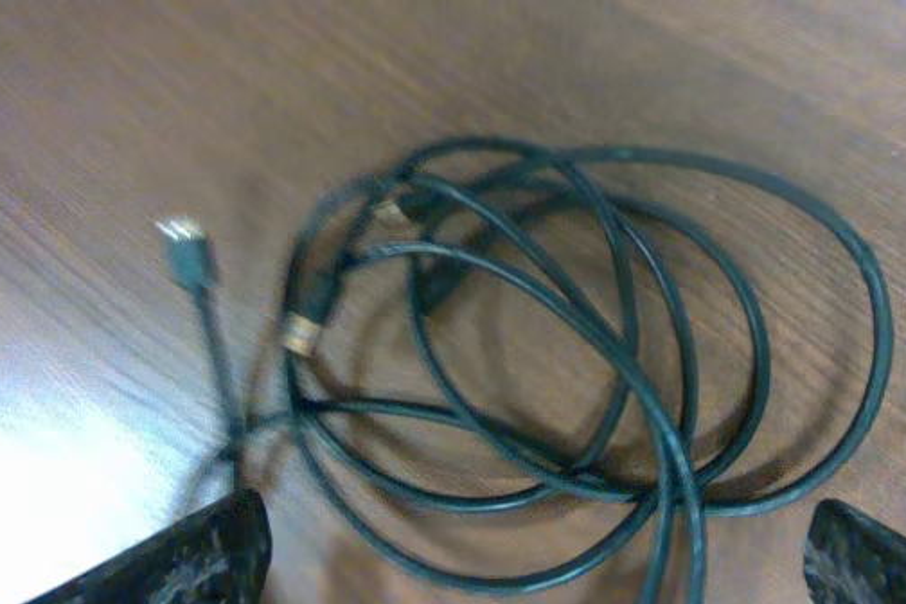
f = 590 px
- Check: the small plug at (189, 250) lies to the left of the end effector? (yes/no)
- yes
- From the fingertips, how far forward (along the gripper axis) is the small plug at (189, 250)? Round it. Say it as you would aloud.
- fourteen centimetres
